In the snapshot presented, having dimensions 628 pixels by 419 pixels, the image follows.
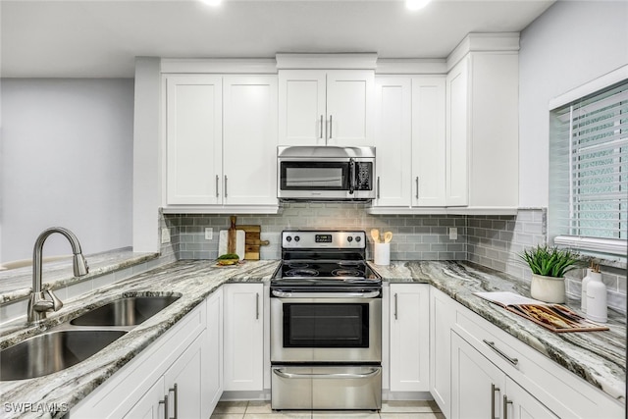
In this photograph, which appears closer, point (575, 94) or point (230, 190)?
point (575, 94)

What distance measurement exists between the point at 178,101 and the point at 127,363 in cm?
203

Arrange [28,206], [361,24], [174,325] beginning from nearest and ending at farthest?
[174,325] < [361,24] < [28,206]

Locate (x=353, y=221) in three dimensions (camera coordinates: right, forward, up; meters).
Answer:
(0.34, 2.86, -0.10)

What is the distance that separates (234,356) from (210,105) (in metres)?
1.84

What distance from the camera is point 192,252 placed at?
2883 millimetres

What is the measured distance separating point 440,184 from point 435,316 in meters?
0.99

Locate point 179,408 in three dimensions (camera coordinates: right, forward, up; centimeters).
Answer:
(-60, 147, -89)

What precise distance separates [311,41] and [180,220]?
1807 mm

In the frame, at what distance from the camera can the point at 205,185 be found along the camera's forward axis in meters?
2.54

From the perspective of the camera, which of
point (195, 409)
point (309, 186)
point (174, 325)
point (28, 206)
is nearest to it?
point (174, 325)

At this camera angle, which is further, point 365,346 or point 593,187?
point 365,346

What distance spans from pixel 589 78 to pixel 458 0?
0.79m

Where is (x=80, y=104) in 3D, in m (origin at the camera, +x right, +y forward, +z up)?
(-2.10, 2.96, 0.95)

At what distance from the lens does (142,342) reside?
44.9 inches

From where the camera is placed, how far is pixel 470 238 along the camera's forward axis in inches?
110

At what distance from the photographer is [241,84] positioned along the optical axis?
2.53m

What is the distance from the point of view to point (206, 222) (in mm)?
2877

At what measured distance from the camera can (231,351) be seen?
7.29 feet

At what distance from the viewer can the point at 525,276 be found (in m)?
2.07

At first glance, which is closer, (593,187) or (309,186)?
(593,187)

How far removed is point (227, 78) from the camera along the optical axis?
2533 mm

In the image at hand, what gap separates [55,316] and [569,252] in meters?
2.39
